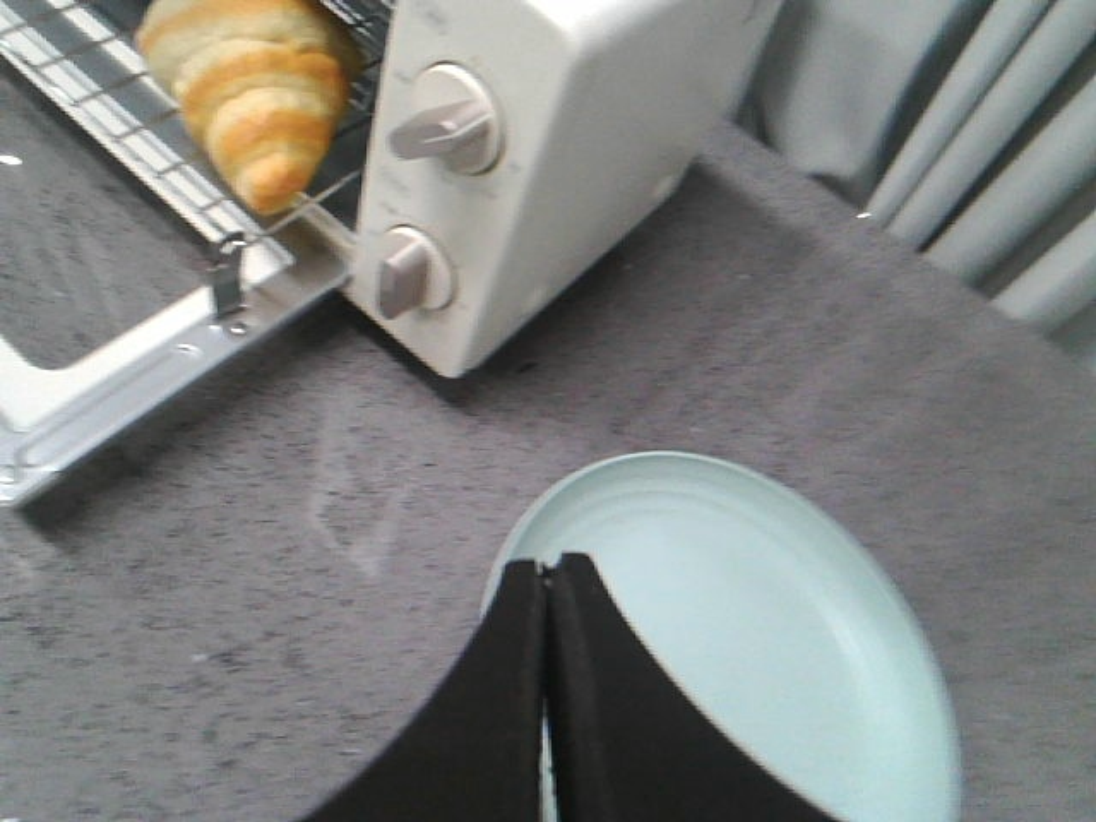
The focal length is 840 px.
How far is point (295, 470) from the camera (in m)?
0.353
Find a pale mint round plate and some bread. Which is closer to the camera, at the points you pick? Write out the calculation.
Pale mint round plate: pixel (774, 620), depth ~ 38.1 cm
Bread: pixel (257, 72), depth ~ 31.3 cm
Depths: 31.3 < 38.1
Closer: bread
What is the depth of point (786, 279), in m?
0.527
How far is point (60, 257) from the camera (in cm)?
37.5
